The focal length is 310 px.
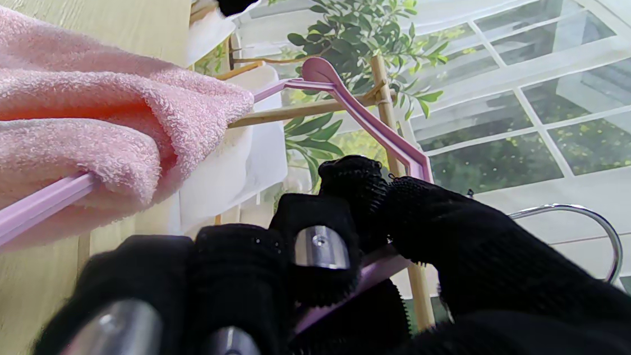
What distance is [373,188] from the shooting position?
0.096m

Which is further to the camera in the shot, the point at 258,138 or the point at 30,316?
the point at 258,138

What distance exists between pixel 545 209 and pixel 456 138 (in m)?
0.164

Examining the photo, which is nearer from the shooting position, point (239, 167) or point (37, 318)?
point (37, 318)

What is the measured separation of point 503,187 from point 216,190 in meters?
0.479

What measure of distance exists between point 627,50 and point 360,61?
1.417ft

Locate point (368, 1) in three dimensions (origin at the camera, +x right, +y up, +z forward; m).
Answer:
(0.116, 0.386, 0.670)

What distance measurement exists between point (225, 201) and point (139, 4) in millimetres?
368

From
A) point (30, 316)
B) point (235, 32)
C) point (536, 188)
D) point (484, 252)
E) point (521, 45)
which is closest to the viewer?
point (484, 252)

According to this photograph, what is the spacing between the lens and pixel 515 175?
1.567 feet

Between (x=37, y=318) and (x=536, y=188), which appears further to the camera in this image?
(x=536, y=188)

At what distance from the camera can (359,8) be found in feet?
2.186

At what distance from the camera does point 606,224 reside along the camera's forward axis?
0.422 meters

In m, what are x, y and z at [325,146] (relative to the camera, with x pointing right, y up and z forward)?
(0.017, 0.059, 0.572)

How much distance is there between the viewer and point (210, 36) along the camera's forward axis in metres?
0.671

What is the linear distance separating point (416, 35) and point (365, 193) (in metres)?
0.636

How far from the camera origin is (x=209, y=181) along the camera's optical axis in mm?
576

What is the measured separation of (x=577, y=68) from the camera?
1.685 feet

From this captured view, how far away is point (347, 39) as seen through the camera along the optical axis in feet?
2.122

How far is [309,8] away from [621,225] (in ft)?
2.175

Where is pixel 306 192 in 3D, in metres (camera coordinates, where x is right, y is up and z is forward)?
(-0.016, -0.025, 0.536)

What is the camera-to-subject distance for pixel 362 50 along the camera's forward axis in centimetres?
63.4

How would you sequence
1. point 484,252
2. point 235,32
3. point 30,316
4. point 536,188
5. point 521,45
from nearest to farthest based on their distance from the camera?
1. point 484,252
2. point 30,316
3. point 536,188
4. point 521,45
5. point 235,32
